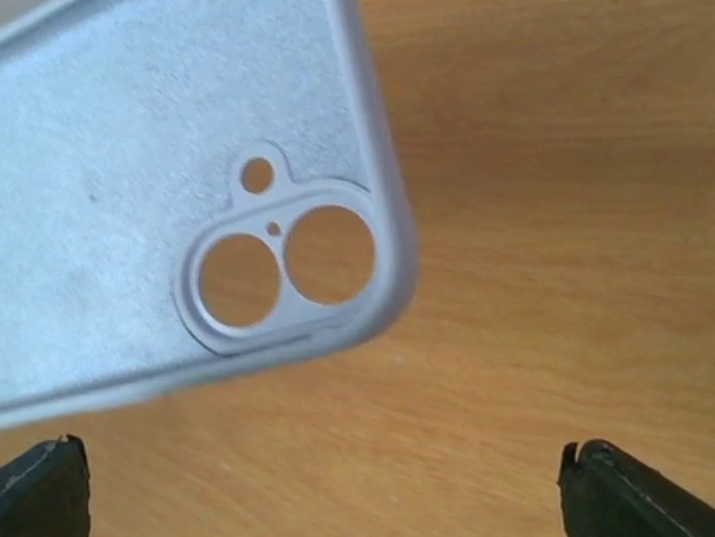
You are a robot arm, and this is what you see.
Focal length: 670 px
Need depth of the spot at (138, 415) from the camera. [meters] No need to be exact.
Approx. 0.40m
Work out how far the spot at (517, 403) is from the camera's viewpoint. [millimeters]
Approx. 270mm
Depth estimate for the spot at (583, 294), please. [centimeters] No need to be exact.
Approx. 27cm
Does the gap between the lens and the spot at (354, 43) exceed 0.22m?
No
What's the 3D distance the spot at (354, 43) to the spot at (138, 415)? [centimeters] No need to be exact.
Approx. 35cm
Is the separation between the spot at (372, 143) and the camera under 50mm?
No
